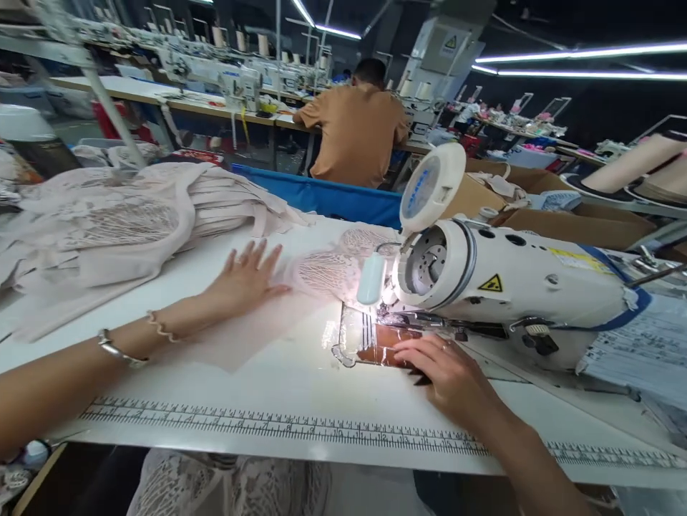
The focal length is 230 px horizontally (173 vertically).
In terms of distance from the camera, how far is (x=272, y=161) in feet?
6.020

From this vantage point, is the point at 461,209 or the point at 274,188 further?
the point at 274,188

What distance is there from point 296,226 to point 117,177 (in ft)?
1.068

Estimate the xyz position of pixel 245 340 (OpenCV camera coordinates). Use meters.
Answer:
(-0.130, 0.145, 0.292)

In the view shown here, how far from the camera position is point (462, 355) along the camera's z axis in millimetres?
278

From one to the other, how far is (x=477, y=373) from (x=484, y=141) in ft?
22.037

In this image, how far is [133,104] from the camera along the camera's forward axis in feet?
5.265

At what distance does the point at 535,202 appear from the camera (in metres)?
0.733

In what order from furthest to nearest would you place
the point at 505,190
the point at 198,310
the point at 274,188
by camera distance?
the point at 274,188, the point at 505,190, the point at 198,310

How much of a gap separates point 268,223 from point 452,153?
0.386 metres

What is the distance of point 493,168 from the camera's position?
0.708m

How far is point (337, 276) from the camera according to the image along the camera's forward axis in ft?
1.335

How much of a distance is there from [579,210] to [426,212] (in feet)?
2.489

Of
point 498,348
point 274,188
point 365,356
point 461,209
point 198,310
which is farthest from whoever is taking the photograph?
point 274,188

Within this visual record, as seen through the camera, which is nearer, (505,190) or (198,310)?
(198,310)

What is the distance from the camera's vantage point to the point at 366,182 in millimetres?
1233

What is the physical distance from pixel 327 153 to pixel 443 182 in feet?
3.844

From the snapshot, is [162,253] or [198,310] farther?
[162,253]

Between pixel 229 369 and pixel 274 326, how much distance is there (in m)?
0.082

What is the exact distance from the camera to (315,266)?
16.30 inches

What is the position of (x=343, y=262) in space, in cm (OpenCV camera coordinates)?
(-0.1, 1.1, 43.1)

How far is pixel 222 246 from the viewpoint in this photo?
1.408 feet

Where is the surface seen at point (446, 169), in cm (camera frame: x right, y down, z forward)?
(8.7, -10.0, 19.8)
